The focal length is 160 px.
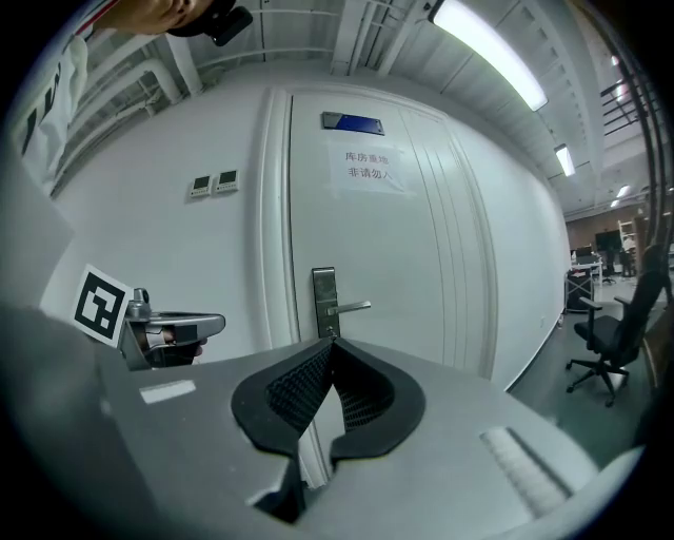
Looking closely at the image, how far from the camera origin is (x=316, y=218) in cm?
50.2

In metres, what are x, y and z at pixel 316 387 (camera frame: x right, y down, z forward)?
(-0.013, 0.078, 0.087)

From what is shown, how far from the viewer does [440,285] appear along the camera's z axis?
56.4 cm

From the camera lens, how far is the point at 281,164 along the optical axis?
0.49 metres

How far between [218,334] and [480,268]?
3.658 ft

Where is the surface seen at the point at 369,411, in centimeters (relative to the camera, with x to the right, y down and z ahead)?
(1.7, 7.8, 6.6)

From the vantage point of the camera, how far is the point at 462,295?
0.58m

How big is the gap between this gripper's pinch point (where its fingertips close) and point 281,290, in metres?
0.39

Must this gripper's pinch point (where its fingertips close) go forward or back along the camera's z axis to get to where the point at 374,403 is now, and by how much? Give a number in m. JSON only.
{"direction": "back", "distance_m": 0.043}

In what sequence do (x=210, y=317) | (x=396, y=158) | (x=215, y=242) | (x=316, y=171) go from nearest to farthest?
(x=210, y=317)
(x=215, y=242)
(x=316, y=171)
(x=396, y=158)

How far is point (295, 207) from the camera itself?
49.3cm

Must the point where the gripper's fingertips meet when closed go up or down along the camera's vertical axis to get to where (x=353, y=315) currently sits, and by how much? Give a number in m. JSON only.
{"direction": "down", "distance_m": 0.108}

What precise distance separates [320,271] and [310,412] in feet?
1.35

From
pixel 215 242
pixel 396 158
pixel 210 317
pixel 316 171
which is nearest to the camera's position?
pixel 210 317

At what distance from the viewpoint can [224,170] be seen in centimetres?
46.0

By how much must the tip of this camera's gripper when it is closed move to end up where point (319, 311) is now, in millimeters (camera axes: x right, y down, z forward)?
(-45, 86, 365)

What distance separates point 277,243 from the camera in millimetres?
468

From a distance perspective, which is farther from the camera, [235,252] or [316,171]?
[316,171]

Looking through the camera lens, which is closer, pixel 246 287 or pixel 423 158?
pixel 246 287

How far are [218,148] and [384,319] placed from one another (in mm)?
914

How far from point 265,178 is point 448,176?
81.2 cm

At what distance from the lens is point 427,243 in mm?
567

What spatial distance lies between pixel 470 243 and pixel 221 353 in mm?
1096

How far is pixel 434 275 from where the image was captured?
0.56 metres

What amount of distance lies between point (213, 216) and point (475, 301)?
112.6cm

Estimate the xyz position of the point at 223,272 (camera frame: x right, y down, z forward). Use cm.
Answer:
(-35.7, 2.1, 44.2)

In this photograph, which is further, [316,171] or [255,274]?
[316,171]
